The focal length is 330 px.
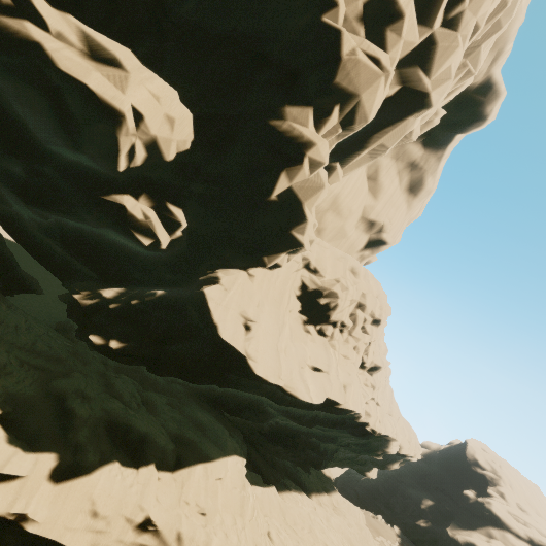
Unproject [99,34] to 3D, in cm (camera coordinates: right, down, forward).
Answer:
(-539, -741, 950)

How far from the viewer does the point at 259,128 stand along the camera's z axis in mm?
13030

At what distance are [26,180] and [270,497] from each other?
66.0 feet

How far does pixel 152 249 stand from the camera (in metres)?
14.0

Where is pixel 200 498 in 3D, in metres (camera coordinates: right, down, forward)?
(-2.82, 8.59, 13.13)

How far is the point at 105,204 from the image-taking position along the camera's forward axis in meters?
12.1

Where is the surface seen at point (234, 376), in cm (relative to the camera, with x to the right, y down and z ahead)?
(-150, 392, 1284)

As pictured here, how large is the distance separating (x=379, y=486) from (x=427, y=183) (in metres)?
58.5

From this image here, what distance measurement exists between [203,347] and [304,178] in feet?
27.6

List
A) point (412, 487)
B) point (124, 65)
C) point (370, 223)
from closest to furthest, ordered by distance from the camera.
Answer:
1. point (124, 65)
2. point (370, 223)
3. point (412, 487)

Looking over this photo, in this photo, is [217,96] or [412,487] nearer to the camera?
[217,96]

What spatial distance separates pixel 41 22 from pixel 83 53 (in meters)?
1.52

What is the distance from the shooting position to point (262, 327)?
1347cm

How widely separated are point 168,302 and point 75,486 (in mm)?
6504

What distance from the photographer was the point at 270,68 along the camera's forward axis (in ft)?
39.7

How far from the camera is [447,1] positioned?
45.6 ft

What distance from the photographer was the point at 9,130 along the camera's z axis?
10.6 metres

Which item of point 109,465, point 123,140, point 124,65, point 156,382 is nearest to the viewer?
point 124,65

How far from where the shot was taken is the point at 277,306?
16.5 m

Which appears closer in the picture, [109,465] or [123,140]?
[123,140]

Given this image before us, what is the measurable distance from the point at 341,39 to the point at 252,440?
91.4 feet

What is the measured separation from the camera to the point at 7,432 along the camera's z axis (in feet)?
32.7

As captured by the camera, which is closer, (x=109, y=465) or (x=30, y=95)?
(x=30, y=95)
